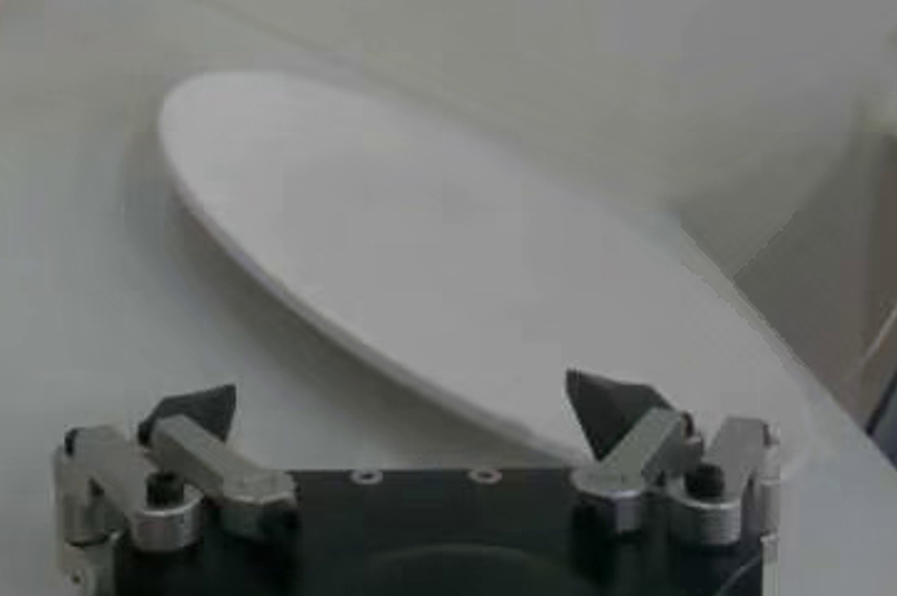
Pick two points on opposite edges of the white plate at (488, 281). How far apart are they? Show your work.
True size ≈ 29.7 cm
Edge pixels: (162, 140), (808, 423)
Apparent size = sqrt((808 - 162)^2 + (423 - 140)^2) = 705 px
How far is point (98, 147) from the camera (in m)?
0.356
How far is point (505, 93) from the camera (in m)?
0.715
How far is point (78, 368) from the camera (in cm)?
22.6
